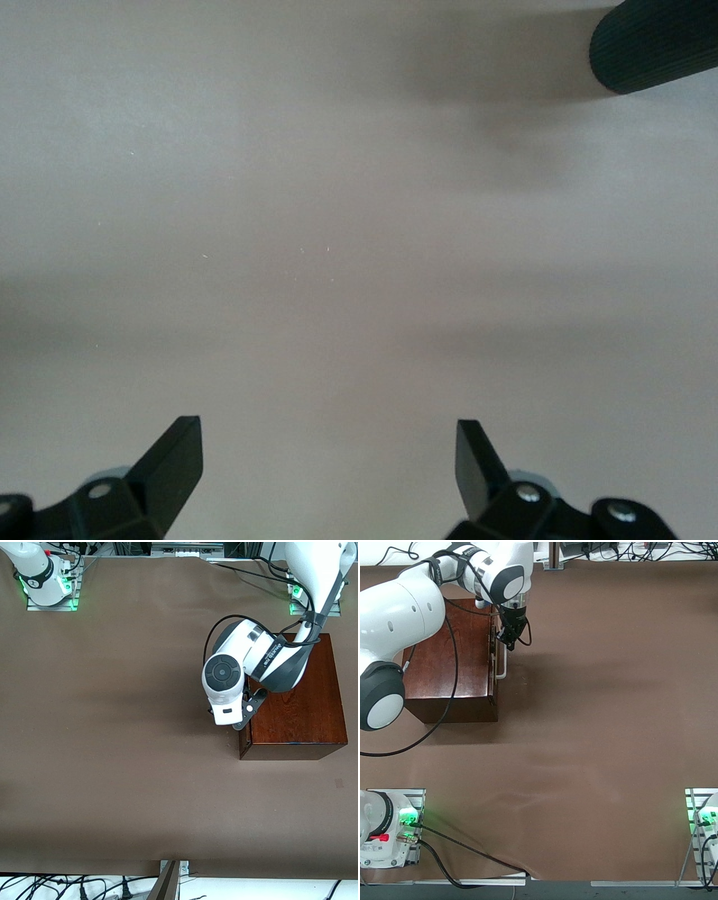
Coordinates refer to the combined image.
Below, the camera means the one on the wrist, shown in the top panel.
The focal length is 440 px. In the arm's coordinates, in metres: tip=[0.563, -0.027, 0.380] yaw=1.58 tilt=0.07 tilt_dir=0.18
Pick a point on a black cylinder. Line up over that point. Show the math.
Black cylinder: at (656, 48)
Going straight down, the gripper lands at: (346, 264)
Error right in the image ≈ 0.281 m
Error up in the image ≈ 0.209 m
Image right, in the arm's axes = (cos(yaw), sin(yaw)) = (cos(1.58), sin(1.58)) = (-0.009, 1.000)
Image up, in the arm's axes = (-sin(yaw), cos(yaw)) = (-1.000, -0.009)
Move = error right × image right + error up × image up = 0.281 × (-0.009, 1.000) + 0.209 × (-1.000, -0.009) = (-0.212, 0.279) m
Target = tip + move = (0.563, -0.027) + (-0.212, 0.279) = (0.351, 0.252) m
Length of the move = √((-0.212)² + 0.279²) = 0.350 m
Lined up before moving (within 0.02 m)? 0.350 ≥ 0.02, so no
